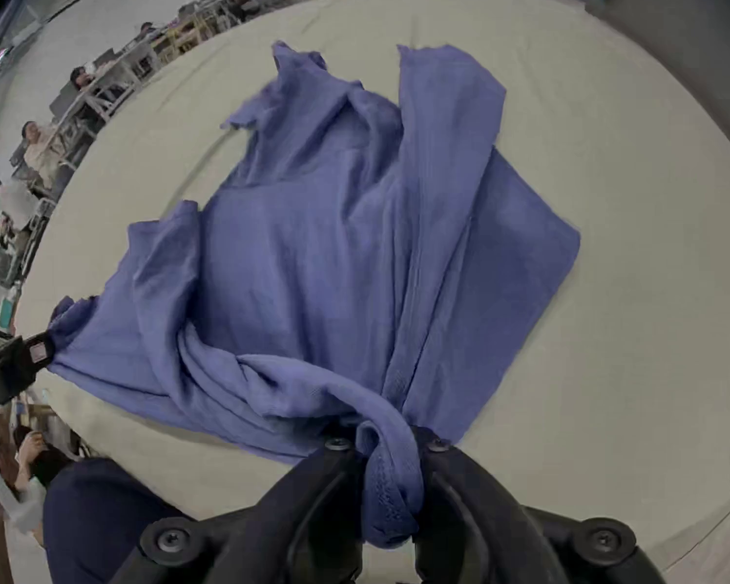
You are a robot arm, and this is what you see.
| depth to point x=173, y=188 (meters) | 0.277 |
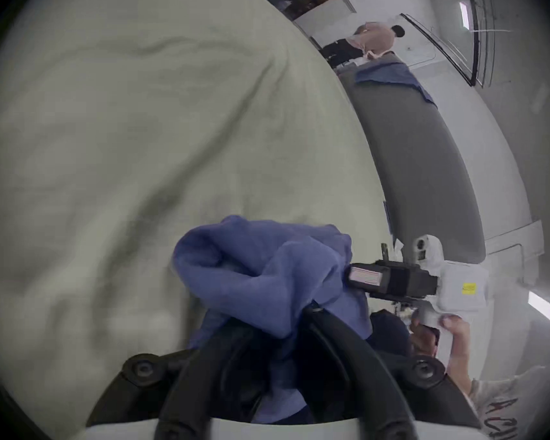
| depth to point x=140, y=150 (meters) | 0.101 |
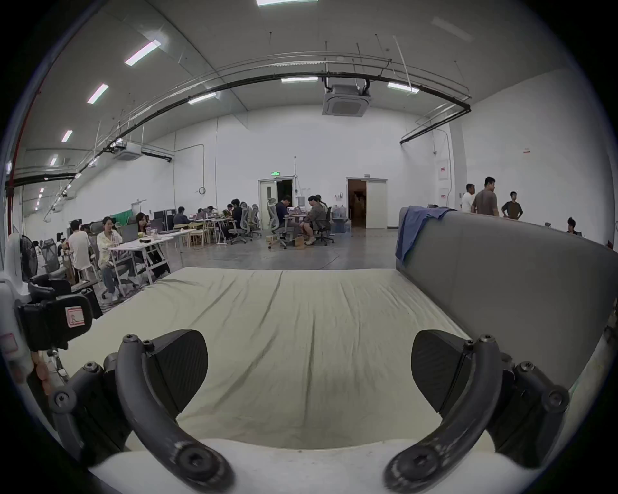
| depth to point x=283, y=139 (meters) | 6.530 |
